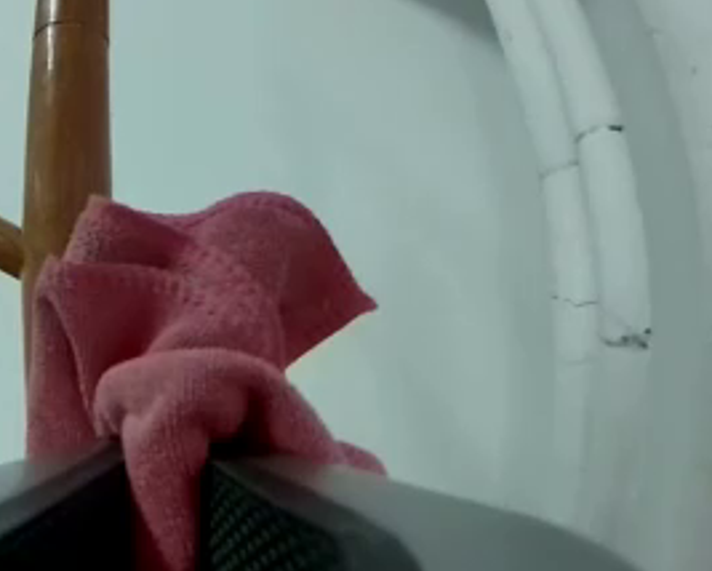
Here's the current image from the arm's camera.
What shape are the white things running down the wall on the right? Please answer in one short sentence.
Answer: They are long, round tubes that curve slightly.
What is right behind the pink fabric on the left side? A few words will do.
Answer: a brown wooden pole
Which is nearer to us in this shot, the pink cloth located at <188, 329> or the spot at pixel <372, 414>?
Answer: The pink cloth located at <188, 329>
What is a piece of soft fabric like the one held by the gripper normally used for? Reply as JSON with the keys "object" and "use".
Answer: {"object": "cloth", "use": "wiping or drying things"}
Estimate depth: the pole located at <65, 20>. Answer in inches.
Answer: 3.9 inches
